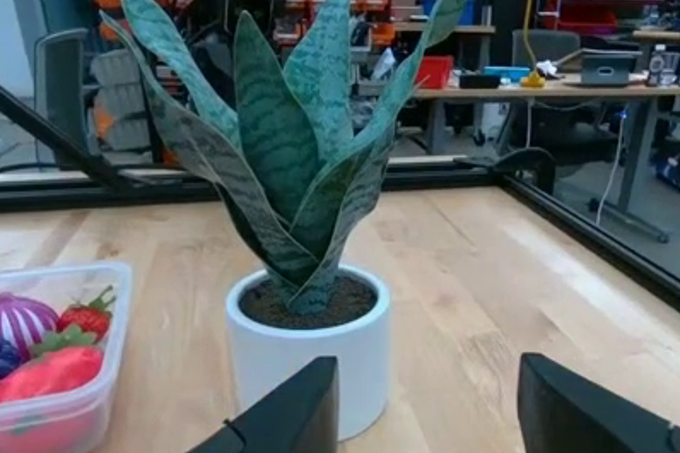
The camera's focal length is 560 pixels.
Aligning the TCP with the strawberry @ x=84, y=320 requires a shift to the left.
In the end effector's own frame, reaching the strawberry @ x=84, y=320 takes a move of 20.1 cm left, 9.5 cm down and 23.4 cm forward.
